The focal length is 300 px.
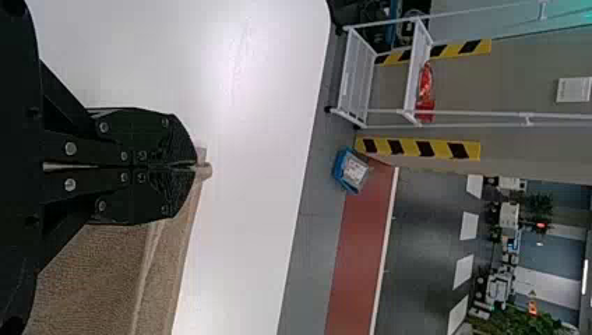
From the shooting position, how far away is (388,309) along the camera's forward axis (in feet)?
10.348

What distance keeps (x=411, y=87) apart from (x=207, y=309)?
1.639m

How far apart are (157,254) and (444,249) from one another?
5.371 metres

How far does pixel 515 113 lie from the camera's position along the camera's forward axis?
1.336m

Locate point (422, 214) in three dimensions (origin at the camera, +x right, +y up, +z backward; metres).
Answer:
(1.566, -0.597, -3.743)

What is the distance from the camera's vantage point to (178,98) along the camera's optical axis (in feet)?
0.929

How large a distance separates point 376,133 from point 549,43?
1015 mm

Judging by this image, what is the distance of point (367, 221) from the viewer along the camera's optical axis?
260.3 centimetres

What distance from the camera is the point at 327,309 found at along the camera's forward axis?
7.312 feet

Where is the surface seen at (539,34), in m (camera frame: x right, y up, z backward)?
(1.304, 0.708, -1.604)

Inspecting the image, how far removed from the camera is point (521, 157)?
1.570 metres

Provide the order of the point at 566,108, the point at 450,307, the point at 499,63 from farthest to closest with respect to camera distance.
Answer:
1. the point at 450,307
2. the point at 499,63
3. the point at 566,108

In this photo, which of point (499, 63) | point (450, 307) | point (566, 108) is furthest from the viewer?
point (450, 307)

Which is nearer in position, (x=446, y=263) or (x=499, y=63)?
(x=499, y=63)

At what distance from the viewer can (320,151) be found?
1.928 meters

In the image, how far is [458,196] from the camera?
530.5cm

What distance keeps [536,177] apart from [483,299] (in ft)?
24.174

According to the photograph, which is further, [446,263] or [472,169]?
[446,263]

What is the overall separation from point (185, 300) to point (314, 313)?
1998 millimetres

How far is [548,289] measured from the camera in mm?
10348

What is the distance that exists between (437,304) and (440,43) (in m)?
4.416

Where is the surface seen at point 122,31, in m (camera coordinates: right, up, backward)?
(-0.140, 0.109, -0.242)

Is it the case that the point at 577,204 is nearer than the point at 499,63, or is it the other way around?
the point at 499,63
